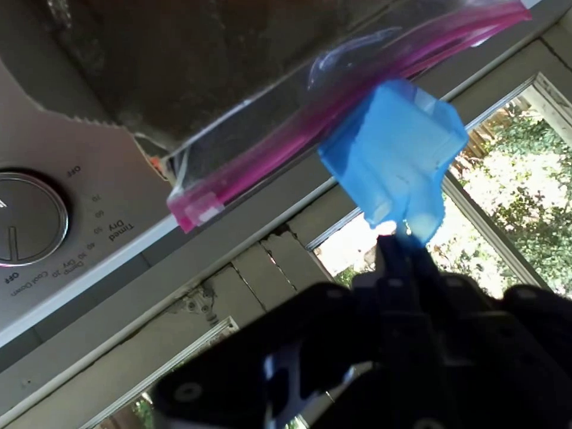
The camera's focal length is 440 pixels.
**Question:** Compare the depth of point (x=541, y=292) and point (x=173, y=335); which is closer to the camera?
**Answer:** point (x=541, y=292)

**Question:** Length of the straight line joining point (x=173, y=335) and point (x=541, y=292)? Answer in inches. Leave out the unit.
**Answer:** 22.1

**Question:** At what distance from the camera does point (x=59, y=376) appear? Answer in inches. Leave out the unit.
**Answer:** 22.0

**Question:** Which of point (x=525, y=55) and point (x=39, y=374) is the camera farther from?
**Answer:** point (x=525, y=55)

